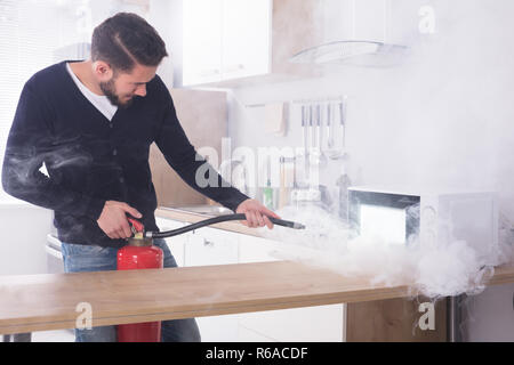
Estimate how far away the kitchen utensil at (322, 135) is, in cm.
217.1
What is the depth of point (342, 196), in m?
2.072
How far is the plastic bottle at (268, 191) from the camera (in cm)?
224.8
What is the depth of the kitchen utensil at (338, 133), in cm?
210.0
